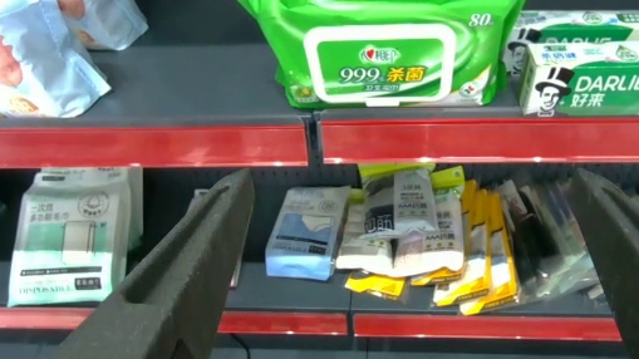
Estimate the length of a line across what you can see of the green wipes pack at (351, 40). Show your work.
Real size ≈ 18.2 cm
Edges: (268, 40), (501, 40)
Size in pixels = 501 - 268 = 233 px
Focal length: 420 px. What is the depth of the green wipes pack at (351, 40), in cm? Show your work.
Distance from the camera = focal length * real size / size in pixels = 420 * 18.2 / 233 = 32.8 cm
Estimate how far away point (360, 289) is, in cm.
73.1
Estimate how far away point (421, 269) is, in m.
0.700
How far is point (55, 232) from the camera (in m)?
0.770
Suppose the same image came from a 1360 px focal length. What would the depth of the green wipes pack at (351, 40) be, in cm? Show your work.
Distance from the camera = focal length * real size / size in pixels = 1360 * 18.2 / 233 = 106.2 cm
